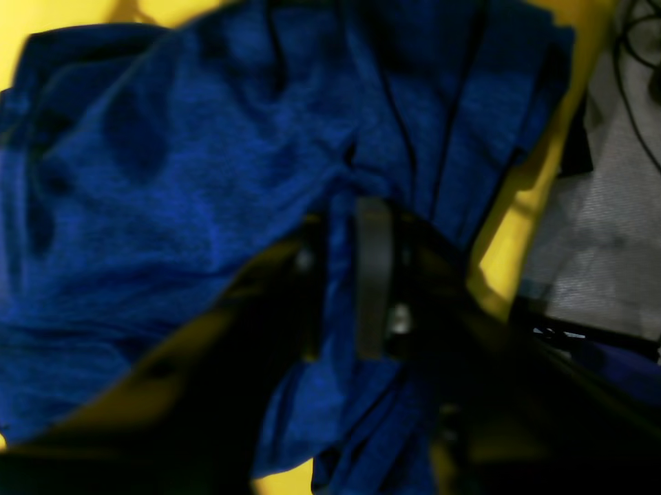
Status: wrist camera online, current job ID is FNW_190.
Report the point-to-point distance between the spot at (x=50, y=250) and the T-shirt at (x=186, y=172). Roughly is fine.
Best guess: 2 in.

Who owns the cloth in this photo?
I can't tell who owns the cloth from the photo.

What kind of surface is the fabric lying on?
The fabric is lying on a bright yellow surface.

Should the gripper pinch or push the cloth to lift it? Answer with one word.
Pinch

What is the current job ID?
The current job ID is FNW_190.

Please estimate how far the spot at (x=302, y=20) lies from the spot at (x=250, y=76). Roughly is fine.
approx 1 in

